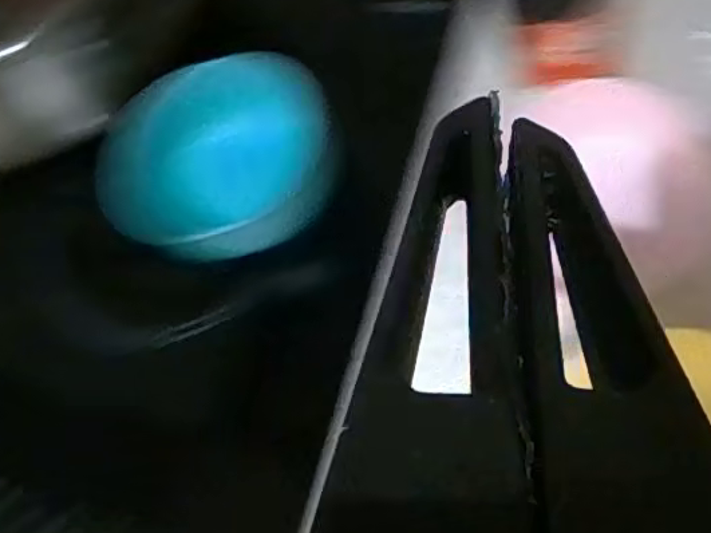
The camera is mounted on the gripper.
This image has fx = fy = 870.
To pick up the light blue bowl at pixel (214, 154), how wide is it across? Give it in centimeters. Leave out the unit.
15.3
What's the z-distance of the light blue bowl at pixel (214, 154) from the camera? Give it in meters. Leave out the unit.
0.532
